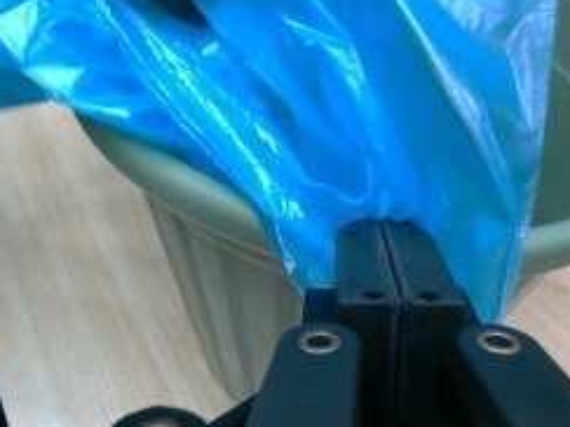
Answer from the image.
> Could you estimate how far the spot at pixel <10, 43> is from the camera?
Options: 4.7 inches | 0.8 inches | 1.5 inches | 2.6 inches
4.7 inches
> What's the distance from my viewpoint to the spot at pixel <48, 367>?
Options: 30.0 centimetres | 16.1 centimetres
30.0 centimetres
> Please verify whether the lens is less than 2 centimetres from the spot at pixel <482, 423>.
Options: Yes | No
No
